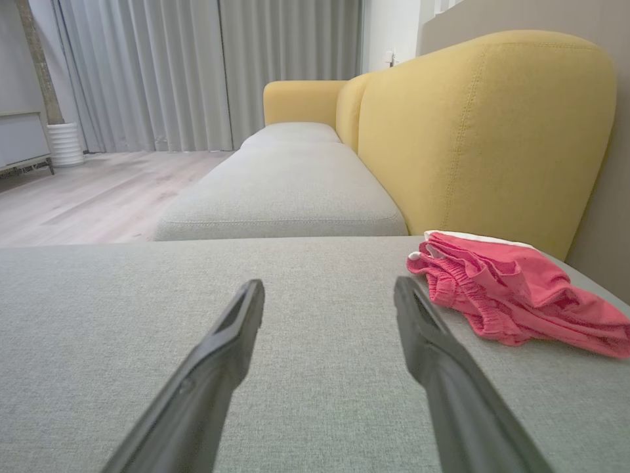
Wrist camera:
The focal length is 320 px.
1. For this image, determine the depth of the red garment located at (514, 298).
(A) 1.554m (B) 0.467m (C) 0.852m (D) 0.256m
(D)
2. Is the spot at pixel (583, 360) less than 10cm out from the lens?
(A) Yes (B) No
(B)
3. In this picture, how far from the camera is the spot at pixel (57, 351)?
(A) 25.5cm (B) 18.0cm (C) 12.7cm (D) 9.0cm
(A)
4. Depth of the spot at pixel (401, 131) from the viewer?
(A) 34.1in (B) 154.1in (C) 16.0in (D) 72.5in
(A)
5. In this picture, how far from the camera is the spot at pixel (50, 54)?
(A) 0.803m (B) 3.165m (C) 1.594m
(B)
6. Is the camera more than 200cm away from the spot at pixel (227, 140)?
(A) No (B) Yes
(B)
